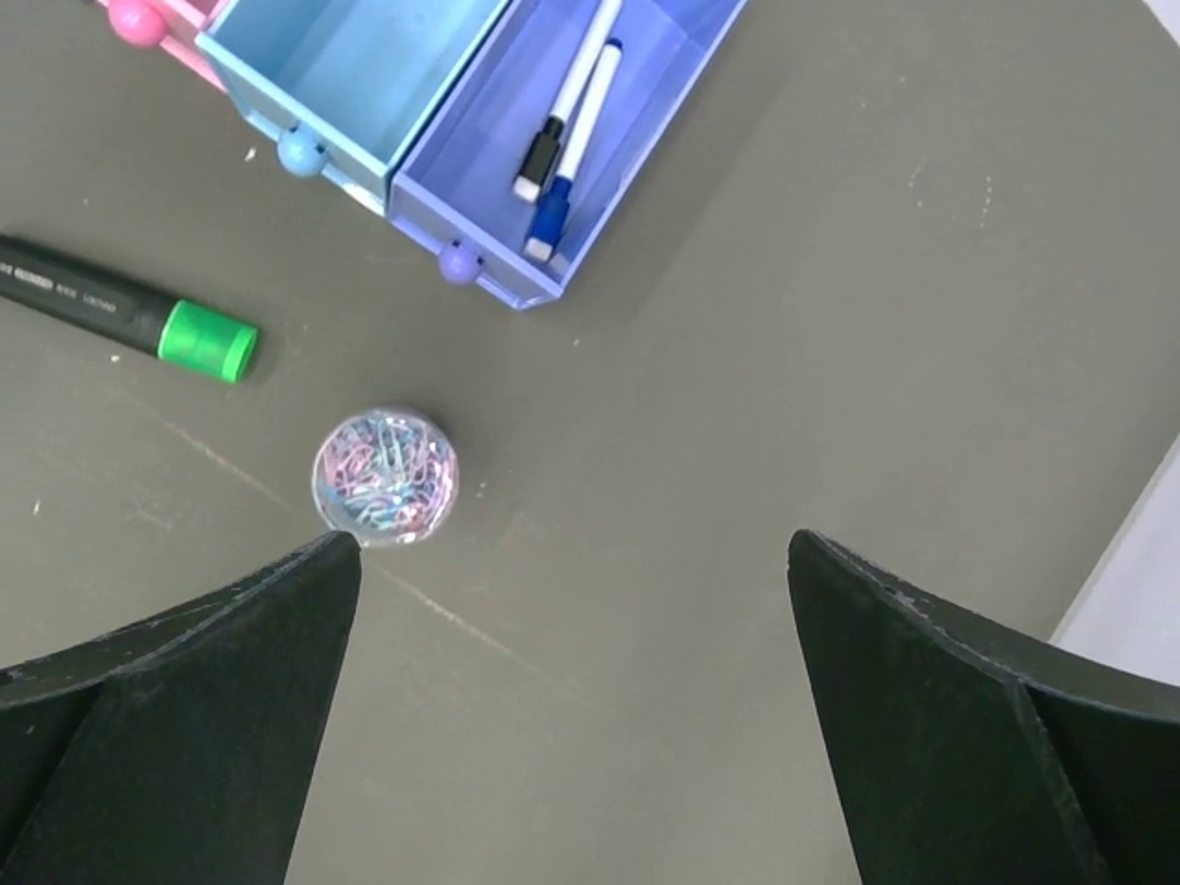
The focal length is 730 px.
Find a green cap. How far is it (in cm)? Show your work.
Location: (207, 342)
Endpoints: (197, 370), (217, 313)
Size in pixels = √((217 − 197)² + (370 − 313)²) = 60 px
Physical size ≈ 2.6 cm
Distance = focal length × physical size ÷ size in pixels = 730 × 2.6 ÷ 60 = 31.6 cm
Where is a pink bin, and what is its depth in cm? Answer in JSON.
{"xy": [170, 26], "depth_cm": 27.3}
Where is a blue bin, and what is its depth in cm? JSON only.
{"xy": [342, 78], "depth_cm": 31.8}
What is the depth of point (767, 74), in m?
0.373
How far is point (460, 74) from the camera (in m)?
0.274
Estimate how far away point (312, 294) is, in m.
0.327
